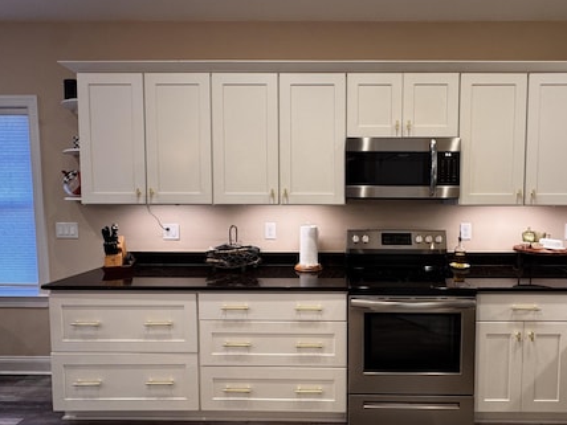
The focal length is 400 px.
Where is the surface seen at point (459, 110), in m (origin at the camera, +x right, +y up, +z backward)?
(1.22, 0.71, -2.61)

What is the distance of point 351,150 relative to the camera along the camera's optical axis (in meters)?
2.66

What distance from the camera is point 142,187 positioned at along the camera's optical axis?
9.73ft

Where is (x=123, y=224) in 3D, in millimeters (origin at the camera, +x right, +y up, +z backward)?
(-1236, -94, -3322)

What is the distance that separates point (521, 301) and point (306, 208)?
1621 mm

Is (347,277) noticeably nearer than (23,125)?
Yes

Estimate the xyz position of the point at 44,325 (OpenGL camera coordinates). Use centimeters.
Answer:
(-191, -91, -348)

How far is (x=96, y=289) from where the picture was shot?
104 inches

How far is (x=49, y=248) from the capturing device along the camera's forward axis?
343 cm

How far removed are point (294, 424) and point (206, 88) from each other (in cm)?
233

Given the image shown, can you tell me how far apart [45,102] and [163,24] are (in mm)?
1103

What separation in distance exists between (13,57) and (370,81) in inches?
108

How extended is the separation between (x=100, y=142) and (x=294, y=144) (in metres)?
1.37

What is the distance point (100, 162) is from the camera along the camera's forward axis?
2.99 metres

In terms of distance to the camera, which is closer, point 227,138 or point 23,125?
point 227,138

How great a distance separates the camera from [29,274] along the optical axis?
3.52 meters

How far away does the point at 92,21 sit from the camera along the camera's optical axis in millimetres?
3249

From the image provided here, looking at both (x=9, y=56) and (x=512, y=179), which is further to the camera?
(x=9, y=56)

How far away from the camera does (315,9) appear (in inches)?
114

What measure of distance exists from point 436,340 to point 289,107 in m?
1.81

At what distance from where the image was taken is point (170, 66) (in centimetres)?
286
